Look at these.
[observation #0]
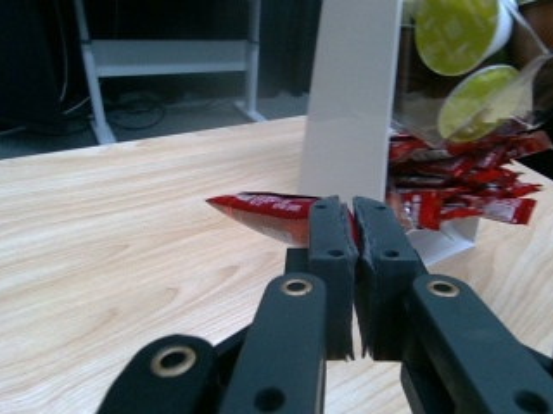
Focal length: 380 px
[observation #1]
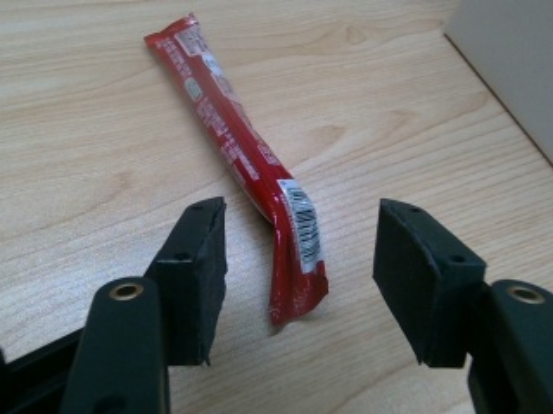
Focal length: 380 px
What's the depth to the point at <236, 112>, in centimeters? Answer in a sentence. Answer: It's 14.9 centimetres away.
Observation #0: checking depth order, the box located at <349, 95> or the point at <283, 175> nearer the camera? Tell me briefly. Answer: Going with the box located at <349, 95>.
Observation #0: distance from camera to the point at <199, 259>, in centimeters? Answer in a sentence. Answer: Its depth is about 31.6 centimetres.
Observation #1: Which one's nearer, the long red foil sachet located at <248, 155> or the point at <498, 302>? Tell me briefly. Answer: the point at <498, 302>
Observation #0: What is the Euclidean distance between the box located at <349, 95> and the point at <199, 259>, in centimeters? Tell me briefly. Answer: Close to 17.7 centimetres.
